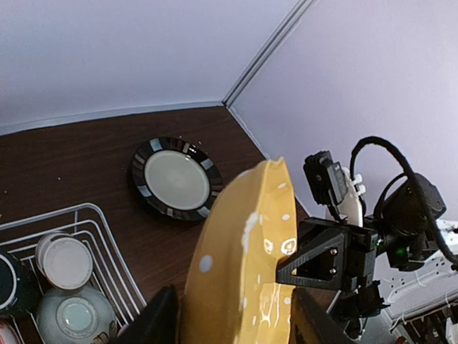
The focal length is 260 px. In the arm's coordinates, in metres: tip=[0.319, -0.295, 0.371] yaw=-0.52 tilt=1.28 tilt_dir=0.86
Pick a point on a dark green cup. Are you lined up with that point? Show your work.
Dark green cup: at (15, 288)
Going straight down, the gripper lands at: (106, 342)
Offset right in the picture ≈ -0.133 m
Offset up in the picture ≈ 0.017 m
Picture right, in the arm's axes = (cos(yaw), sin(yaw)) = (cos(-0.52), sin(-0.52)) = (0.868, -0.497)
Picture up, in the arm's axes = (-sin(yaw), cos(yaw)) = (0.497, 0.868)
Move = offset right * picture right + offset up * picture up = -0.133 * (0.868, -0.497) + 0.017 * (0.497, 0.868) = (-0.107, 0.081) m
Goal = tip + move = (0.319, -0.295) + (-0.107, 0.081) = (0.212, -0.214) m
Distance to move = sqrt((-0.107)^2 + 0.081^2) = 0.134 m
Lined up (within 0.02 m)? 0.134 >= 0.02, so no
